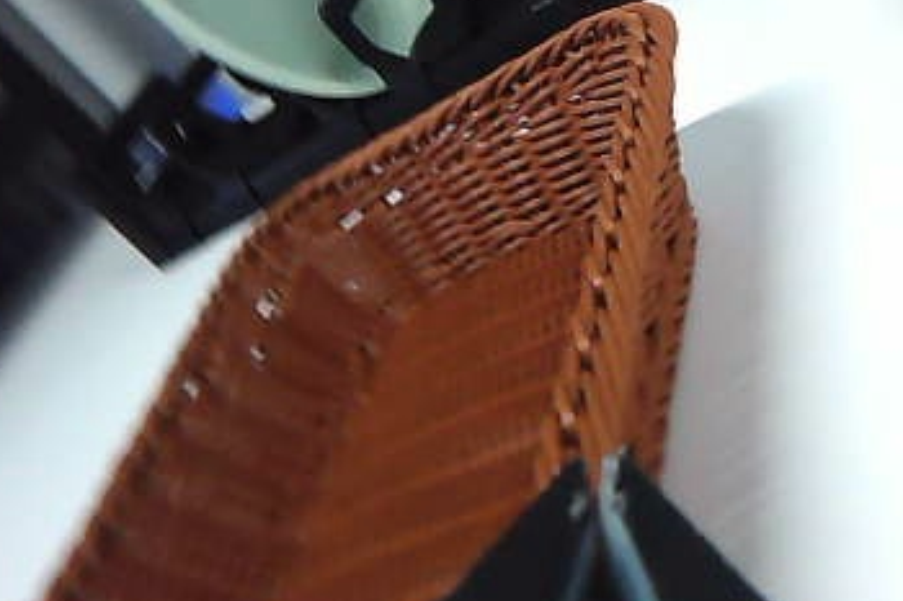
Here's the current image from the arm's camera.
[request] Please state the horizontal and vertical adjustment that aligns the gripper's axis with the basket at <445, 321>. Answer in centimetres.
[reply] Left: 5.7 centimetres / down: 9.8 centimetres
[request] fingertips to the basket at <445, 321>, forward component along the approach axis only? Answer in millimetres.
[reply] 279 millimetres
